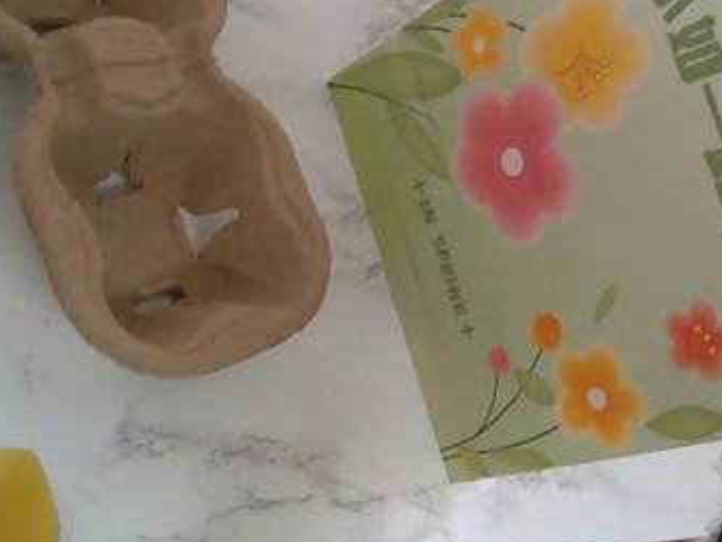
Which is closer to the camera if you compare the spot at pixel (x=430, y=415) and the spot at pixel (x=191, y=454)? The spot at pixel (x=191, y=454).
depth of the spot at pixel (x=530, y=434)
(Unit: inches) I'd say 14.6 inches.
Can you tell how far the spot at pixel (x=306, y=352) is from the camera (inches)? Approximately 14.8 inches.
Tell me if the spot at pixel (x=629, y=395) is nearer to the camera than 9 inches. Nope.
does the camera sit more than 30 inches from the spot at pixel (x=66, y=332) Nope.
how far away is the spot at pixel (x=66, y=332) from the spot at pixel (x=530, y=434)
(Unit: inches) Just about 7.6 inches.
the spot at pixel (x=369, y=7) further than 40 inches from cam Nope.
